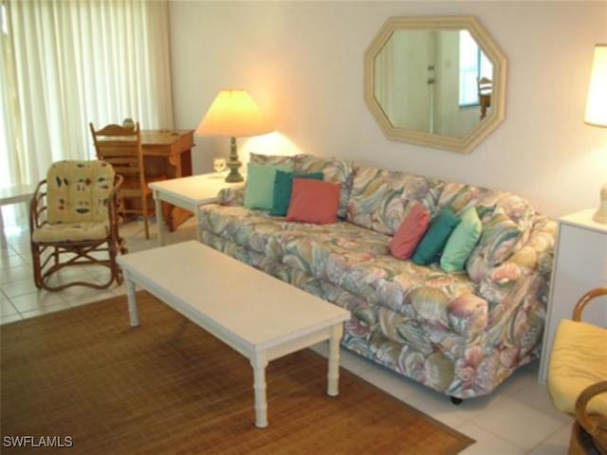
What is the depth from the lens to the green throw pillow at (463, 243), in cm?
332.4
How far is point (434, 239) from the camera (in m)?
3.473
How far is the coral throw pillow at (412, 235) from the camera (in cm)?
358.2
